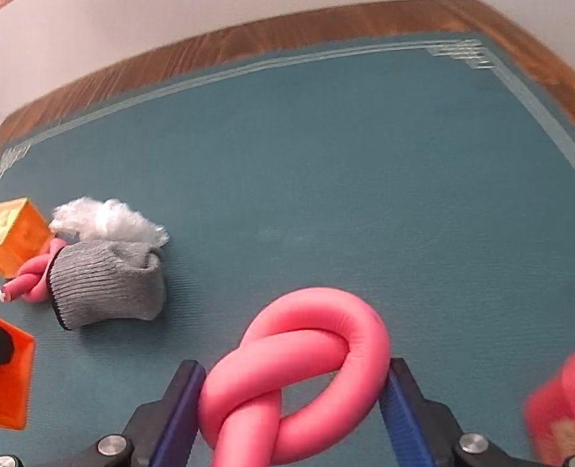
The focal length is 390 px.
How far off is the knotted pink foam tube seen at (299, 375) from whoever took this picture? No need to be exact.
4 in
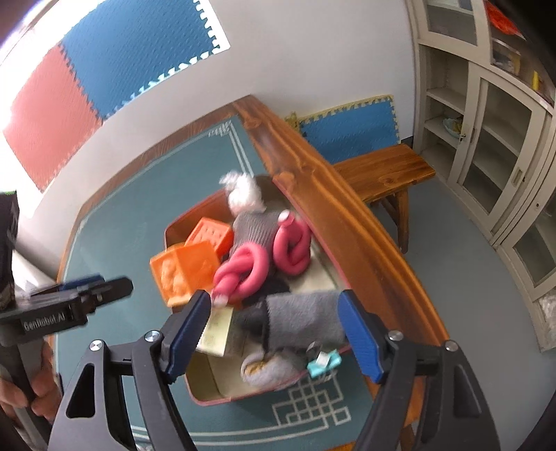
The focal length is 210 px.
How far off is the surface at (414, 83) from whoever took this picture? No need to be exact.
31 in
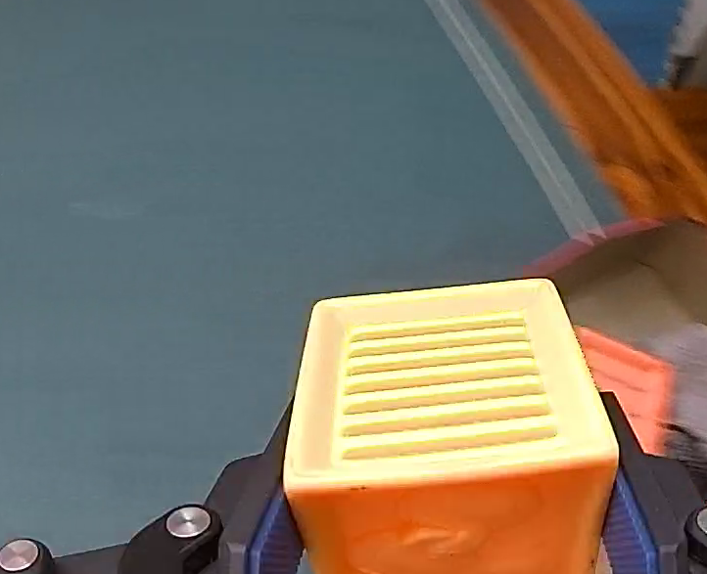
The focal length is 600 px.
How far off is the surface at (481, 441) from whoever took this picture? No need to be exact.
4 in
